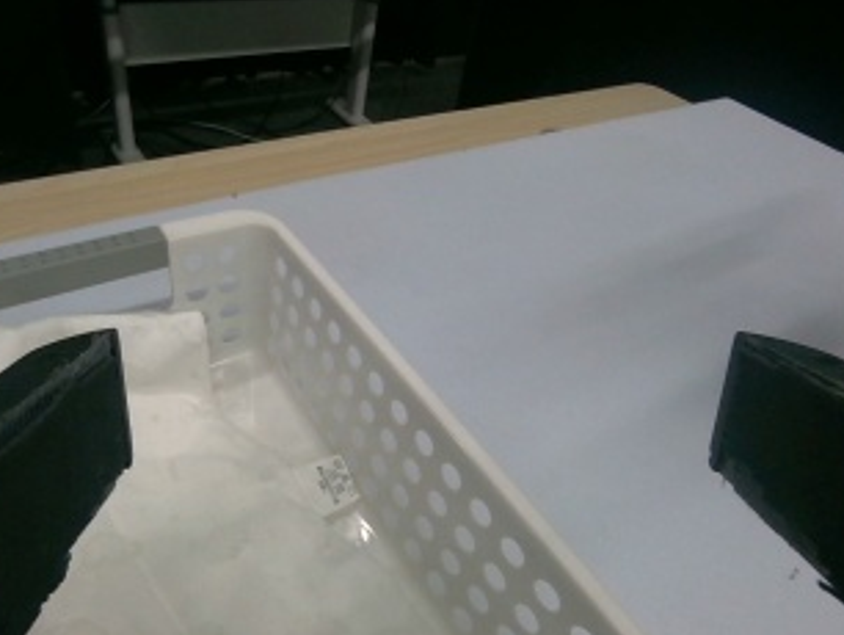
the white perforated basket distance to camera	17 cm.
the small care tag distance to camera	24 cm.
the small care tag at (324, 476) to the white perforated basket at (511, 589) straight line	9 cm.
the small care tag_width	2 cm.
